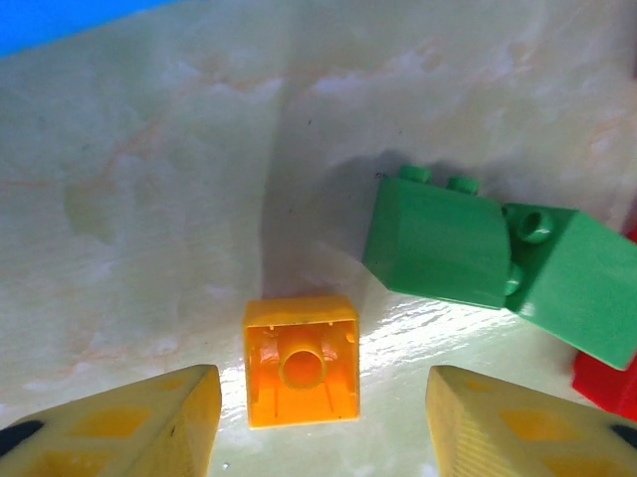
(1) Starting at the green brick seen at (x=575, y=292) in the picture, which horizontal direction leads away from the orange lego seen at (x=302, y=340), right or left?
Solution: Right.
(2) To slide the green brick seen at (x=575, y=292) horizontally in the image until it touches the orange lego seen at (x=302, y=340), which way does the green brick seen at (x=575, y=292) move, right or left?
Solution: Left.
